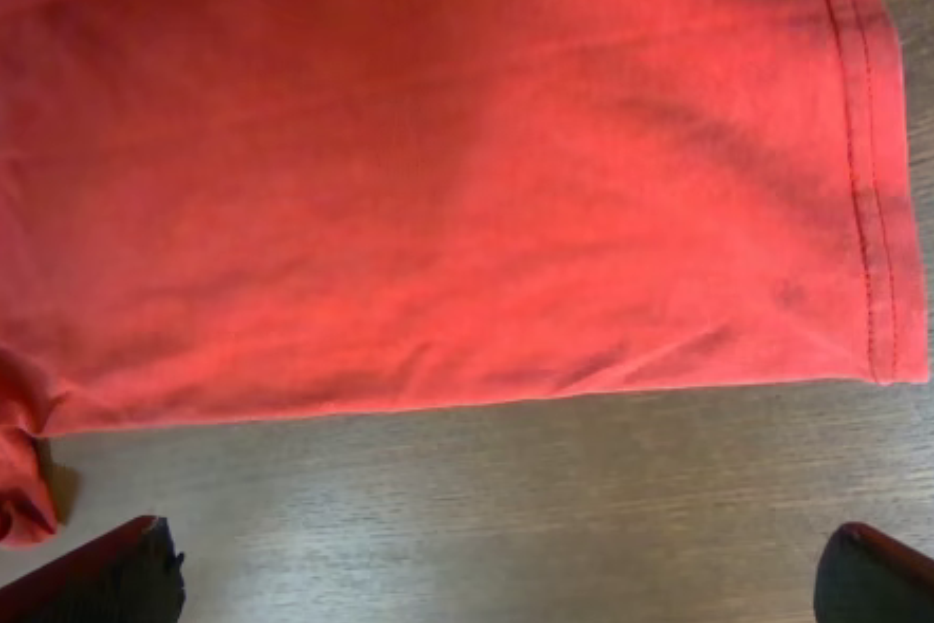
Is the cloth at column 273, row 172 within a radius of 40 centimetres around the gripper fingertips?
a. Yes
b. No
a.
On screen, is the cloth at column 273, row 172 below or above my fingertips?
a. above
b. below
a.
